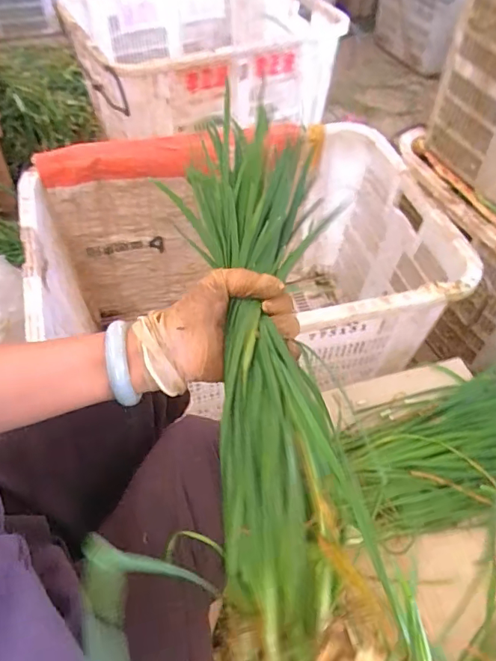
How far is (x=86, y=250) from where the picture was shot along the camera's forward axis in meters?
0.98

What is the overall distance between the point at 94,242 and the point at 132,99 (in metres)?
0.46

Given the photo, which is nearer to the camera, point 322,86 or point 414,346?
point 414,346

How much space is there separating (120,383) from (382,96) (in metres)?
2.05

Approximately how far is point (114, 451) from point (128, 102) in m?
1.02

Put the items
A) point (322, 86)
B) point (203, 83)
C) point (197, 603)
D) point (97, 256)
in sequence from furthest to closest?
point (322, 86), point (203, 83), point (97, 256), point (197, 603)

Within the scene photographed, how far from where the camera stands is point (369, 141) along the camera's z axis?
96.7 cm

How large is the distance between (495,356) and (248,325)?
76.8 centimetres

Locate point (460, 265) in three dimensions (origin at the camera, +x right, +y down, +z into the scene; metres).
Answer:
(0.343, -0.101, 0.774)

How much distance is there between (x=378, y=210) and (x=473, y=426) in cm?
51.6

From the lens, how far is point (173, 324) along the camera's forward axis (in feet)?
1.16

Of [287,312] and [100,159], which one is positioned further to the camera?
[100,159]

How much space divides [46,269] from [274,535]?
655 mm

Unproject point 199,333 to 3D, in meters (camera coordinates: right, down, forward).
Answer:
(-0.037, 0.004, 0.358)

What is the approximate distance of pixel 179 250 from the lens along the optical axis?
1.06 meters

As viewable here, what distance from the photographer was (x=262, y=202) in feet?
1.23

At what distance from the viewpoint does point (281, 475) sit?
327mm

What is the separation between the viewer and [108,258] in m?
1.01

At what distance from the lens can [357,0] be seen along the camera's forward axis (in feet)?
7.74

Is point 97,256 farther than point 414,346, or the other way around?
point 97,256

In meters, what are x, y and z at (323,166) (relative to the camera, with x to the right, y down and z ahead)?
(0.160, -0.340, 1.037)

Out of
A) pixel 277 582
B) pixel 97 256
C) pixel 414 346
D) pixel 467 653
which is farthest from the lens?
pixel 97 256

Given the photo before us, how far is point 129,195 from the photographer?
0.94 meters
